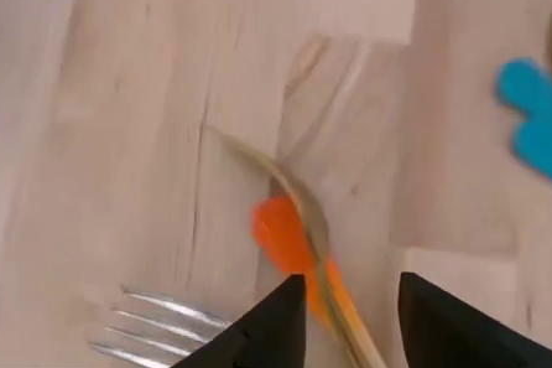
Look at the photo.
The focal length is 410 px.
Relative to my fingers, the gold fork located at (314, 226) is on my left.
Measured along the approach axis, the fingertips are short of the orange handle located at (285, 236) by 3.8 cm.
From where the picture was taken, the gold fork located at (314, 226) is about 14.5 cm away.
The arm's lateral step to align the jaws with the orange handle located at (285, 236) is 2.3 cm to the left.
